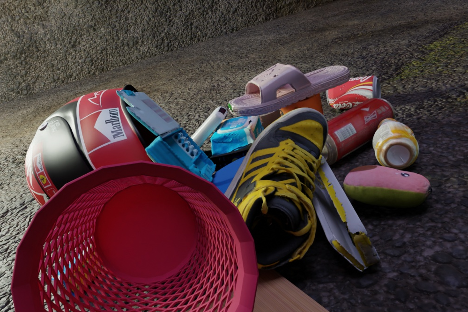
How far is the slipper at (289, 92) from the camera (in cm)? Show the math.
Edges: (230, 112), (345, 66)
Real size parallel to the image plane ≈ 22.2 cm
Size in pixels = sqrt((345 - 230)^2 + (112 - 66)^2) = 124 px
Focal length ≈ 430 px
Depth = focal length * real size / size in pixels = 430 * 22.2 / 124 = 77.0 cm
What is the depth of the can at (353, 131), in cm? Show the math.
Edges: (321, 152), (393, 108)
Real size parallel to the image plane ≈ 14.6 cm
Size in pixels = sqrt((393 - 321)^2 + (152 - 108)^2) = 84 px
Depth = focal length * real size / size in pixels = 430 * 14.6 / 84 = 74.7 cm
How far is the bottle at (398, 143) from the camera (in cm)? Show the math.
Edges: (393, 118), (393, 168)
Real size parallel to the image plane ≈ 7.7 cm
Size in pixels = 168 - 118 = 50 px
Depth = focal length * real size / size in pixels = 430 * 7.7 / 50 = 66.2 cm
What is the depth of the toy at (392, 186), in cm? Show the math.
Edges: (344, 180), (429, 194)
Real size parallel to the image plane ≈ 11.3 cm
Size in pixels = sqrt((429 - 344)^2 + (194 - 180)^2) = 86 px
Depth = focal length * real size / size in pixels = 430 * 11.3 / 86 = 56.5 cm
